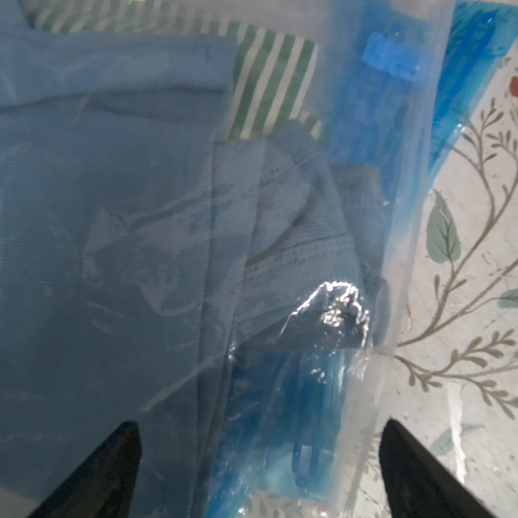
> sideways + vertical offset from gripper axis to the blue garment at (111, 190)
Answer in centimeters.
6.0 centimeters to the left / 5.9 centimeters up
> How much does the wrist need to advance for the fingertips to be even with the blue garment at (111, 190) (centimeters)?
6.1 centimeters
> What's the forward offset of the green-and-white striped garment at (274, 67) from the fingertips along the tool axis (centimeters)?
9.1 centimeters
